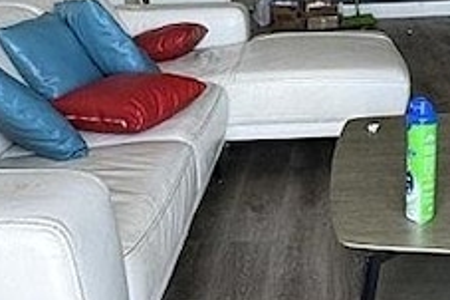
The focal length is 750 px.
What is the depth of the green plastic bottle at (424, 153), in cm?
161.0
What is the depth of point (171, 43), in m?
3.061
